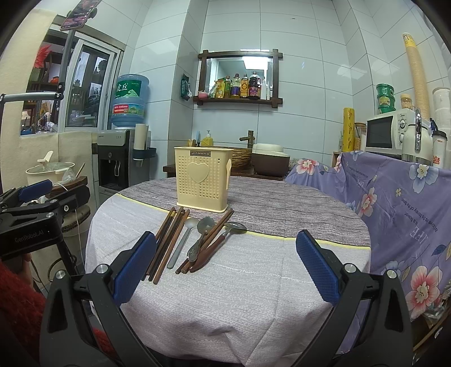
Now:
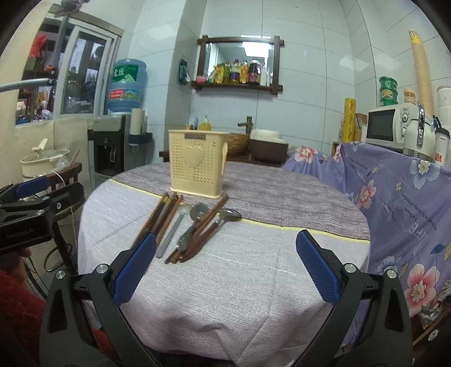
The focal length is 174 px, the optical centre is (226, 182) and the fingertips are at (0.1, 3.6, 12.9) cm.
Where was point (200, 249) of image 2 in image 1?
[208, 260]
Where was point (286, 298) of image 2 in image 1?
[291, 302]
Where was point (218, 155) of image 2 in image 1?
[222, 171]
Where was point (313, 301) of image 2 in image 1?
[316, 304]
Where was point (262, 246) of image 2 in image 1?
[267, 256]
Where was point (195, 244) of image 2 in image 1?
[204, 256]
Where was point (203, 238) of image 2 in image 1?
[211, 250]
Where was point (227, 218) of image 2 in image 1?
[233, 231]
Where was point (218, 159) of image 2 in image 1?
[222, 175]
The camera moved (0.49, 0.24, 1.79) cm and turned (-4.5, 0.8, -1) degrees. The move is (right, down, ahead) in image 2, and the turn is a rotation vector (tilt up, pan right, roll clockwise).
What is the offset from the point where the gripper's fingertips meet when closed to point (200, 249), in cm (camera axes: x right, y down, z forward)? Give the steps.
Match in image 1: (208, 260)
Lens distortion: small
Corrected for the turn = (208, 260) rotated by (4.5, -0.8, 1) degrees = (205, 244)
Shift in x = 205 - 200 = 5 px, too small to triangulate
Estimated depth ~ 22.7 cm
Right of the camera ~ -3.6 cm
Down from the camera ~ 9.4 cm
From the fingertips = (right, down, depth) - fingertips = (-3.6, 9.4, 22.7) - (0.1, 3.6, 12.9) = (-3.7, 5.8, 9.8) cm
Is that point where the fingertips would close? no
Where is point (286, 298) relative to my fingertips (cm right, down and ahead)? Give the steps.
Match in image 1: (291, 302)
Lens distortion: too large to triangulate
Estimated depth ~ 14.7 cm
Right of the camera ~ 6.5 cm
Down from the camera ~ 12.4 cm
From the fingertips = (right, down, depth) - fingertips = (6.5, 12.4, 14.7) - (0.1, 3.6, 12.9) = (6.4, 8.8, 1.8) cm
Is that point where the fingertips would close? no
